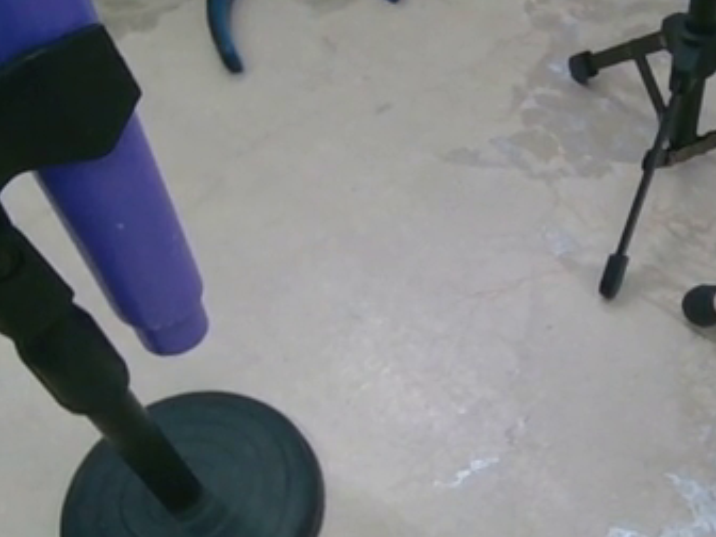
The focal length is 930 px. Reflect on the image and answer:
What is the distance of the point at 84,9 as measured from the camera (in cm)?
24.8

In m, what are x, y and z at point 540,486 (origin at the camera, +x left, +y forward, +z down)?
(-0.079, 0.392, 0.095)

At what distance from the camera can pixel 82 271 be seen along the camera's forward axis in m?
0.513

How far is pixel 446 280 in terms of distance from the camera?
0.470m

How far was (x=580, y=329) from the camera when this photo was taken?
438 millimetres

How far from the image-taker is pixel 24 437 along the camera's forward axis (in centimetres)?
45.7

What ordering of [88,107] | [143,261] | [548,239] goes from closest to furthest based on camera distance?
[88,107] < [143,261] < [548,239]

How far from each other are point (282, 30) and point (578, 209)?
0.235 m

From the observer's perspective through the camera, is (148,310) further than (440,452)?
No

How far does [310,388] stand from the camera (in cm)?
44.5

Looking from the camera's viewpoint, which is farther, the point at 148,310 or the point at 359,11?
the point at 359,11

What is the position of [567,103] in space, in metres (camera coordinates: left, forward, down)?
(-0.122, 0.533, -0.096)

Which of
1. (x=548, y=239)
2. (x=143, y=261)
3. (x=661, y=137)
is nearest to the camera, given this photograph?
(x=143, y=261)

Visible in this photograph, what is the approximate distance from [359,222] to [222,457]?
0.488 ft

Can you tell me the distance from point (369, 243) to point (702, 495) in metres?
0.213

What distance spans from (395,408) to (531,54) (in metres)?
0.251

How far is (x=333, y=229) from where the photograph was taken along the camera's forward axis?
0.504 metres

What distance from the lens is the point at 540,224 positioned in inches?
18.98

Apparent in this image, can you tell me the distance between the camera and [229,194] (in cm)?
53.0

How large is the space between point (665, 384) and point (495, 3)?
295 millimetres

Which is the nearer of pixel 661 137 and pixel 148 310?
pixel 148 310

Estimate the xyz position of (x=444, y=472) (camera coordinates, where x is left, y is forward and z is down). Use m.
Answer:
(-0.038, 0.406, 0.090)

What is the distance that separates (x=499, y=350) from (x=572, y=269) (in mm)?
60
